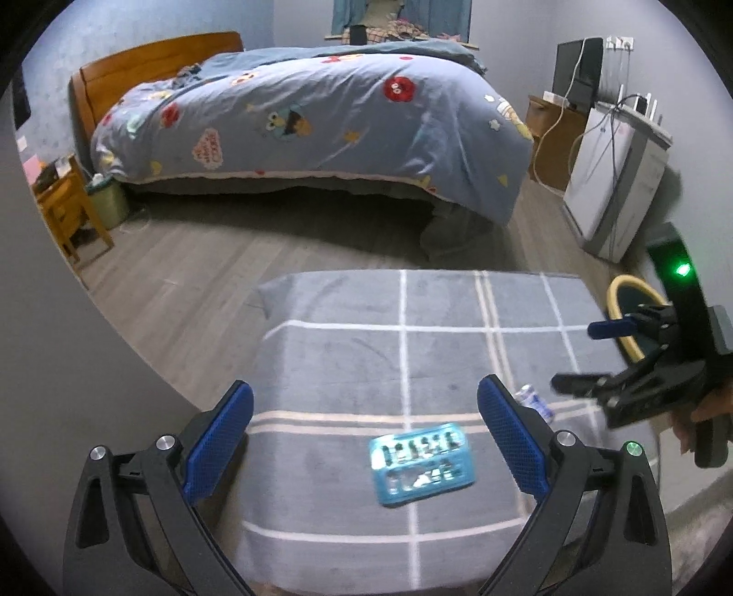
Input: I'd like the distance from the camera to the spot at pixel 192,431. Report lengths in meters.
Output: about 0.072 meters
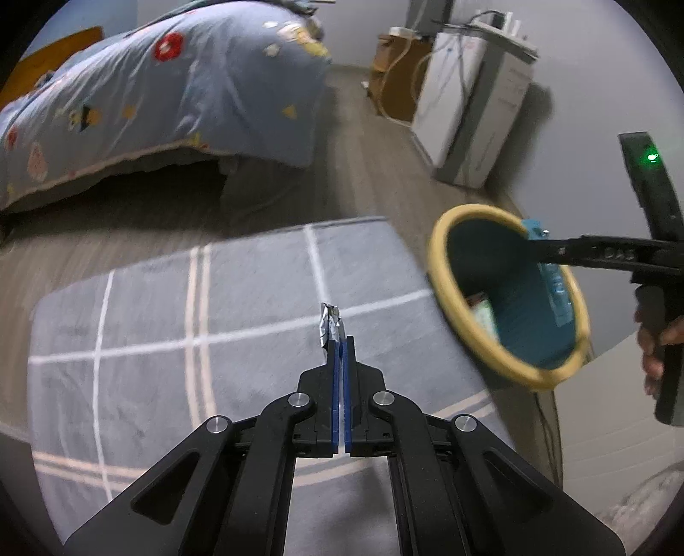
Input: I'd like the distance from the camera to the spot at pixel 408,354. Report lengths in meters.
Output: about 0.226 meters
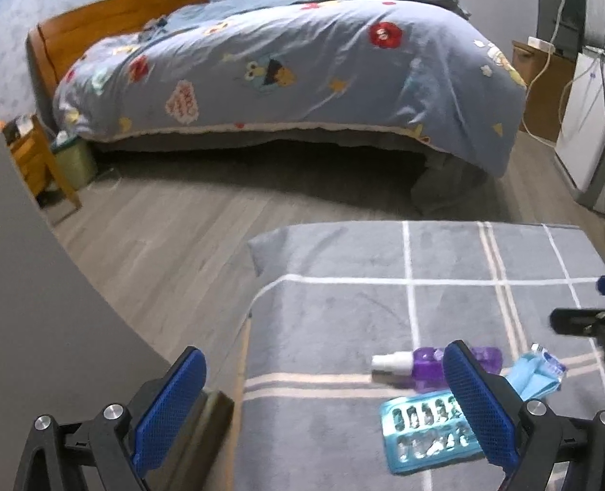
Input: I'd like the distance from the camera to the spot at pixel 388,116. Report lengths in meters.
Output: about 0.644 meters
